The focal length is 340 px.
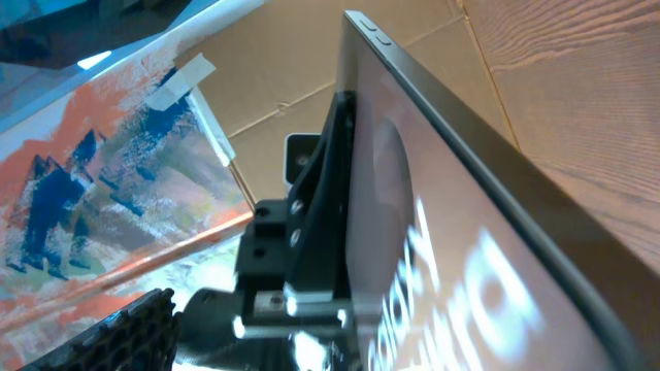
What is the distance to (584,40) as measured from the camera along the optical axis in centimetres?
36.8

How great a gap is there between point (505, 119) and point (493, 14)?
21.7cm

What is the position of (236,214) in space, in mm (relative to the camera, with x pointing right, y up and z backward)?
(-216, -75, -802)

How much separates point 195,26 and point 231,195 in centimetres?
37.9

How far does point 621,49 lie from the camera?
0.324m

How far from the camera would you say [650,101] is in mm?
317

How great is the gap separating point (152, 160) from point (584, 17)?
0.832 metres

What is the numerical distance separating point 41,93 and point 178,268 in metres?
0.538

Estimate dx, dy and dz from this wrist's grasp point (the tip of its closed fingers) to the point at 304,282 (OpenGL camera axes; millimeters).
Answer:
(-9, -5, -39)

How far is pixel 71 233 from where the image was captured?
87.2 centimetres

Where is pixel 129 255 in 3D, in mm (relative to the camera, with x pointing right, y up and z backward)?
(-514, -186, -866)

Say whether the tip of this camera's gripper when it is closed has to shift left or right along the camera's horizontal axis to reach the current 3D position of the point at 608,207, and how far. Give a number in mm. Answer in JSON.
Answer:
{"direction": "right", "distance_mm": 394}

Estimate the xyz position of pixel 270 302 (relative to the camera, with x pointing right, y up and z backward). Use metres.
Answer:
(-0.025, -0.053, -0.149)

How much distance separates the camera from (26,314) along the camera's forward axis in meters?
0.950

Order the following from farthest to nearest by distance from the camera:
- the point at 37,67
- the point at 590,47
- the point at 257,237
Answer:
the point at 37,67, the point at 590,47, the point at 257,237

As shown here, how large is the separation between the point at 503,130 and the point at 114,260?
99.1 cm

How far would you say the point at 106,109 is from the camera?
0.786m

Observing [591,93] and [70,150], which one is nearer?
[591,93]

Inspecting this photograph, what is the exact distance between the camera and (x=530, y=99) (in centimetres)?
55.1

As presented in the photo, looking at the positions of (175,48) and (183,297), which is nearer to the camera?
(175,48)

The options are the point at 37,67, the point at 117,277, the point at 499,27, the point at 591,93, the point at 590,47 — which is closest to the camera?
the point at 590,47

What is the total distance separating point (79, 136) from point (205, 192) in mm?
343

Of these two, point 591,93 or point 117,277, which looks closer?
point 591,93

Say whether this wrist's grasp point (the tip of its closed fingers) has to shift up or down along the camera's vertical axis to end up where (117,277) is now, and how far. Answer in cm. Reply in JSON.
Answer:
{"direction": "down", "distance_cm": 21.6}

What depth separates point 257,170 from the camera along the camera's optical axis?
2.524ft

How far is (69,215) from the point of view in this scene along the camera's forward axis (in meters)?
0.862

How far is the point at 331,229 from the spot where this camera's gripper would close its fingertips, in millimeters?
45
